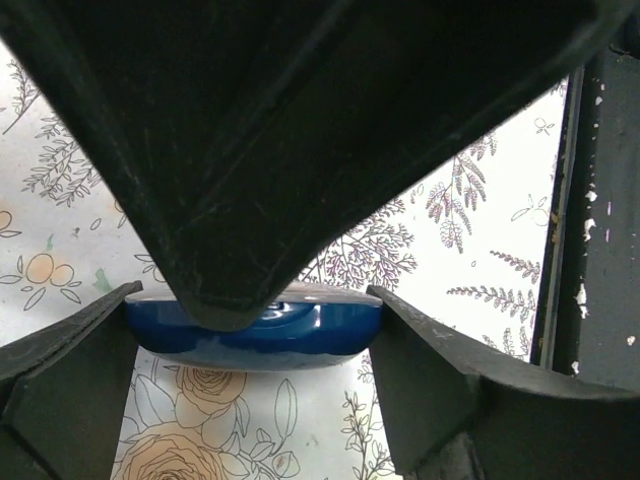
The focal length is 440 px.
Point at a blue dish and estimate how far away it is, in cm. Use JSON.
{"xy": [315, 328], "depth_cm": 10.4}
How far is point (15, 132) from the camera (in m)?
0.201
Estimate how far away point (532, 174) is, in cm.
20.1
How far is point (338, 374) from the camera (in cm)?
16.7
